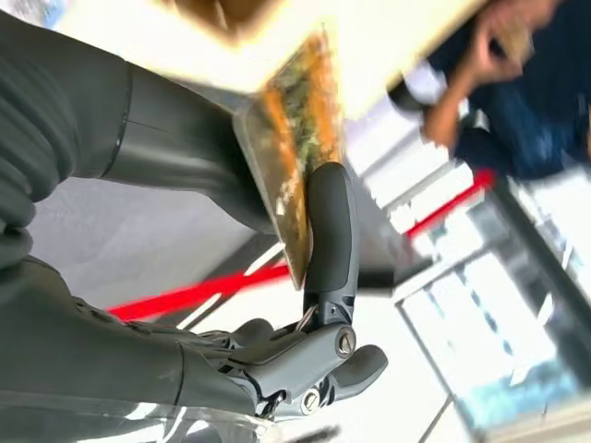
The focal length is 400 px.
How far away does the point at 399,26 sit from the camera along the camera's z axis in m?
0.43

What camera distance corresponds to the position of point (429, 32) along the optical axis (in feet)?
1.52

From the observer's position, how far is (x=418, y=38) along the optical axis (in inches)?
18.29

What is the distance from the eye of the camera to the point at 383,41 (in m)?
0.44
